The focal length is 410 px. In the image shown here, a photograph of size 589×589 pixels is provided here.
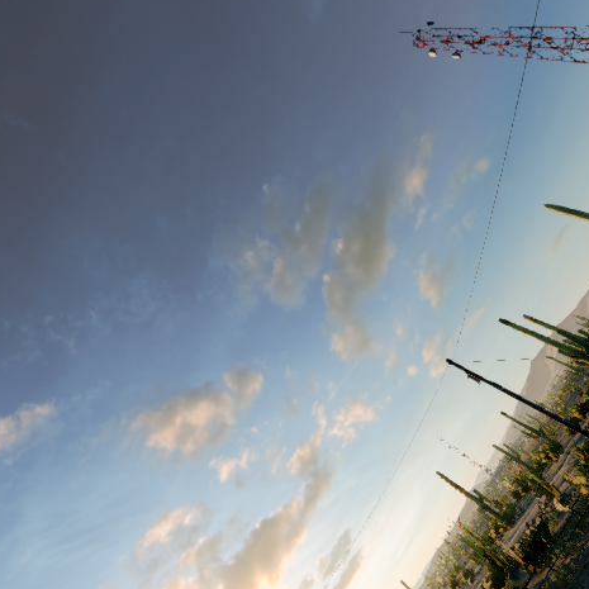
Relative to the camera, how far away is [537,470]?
218ft

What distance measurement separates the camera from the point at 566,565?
56.1 feet

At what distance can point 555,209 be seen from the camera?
86.7 ft

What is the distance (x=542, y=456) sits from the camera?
199ft

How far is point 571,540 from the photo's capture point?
1939cm

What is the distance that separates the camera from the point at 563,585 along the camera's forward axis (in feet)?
51.5

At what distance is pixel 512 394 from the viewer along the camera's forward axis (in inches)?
877

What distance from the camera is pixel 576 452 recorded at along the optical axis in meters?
21.0

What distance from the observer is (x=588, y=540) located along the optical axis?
56.5ft
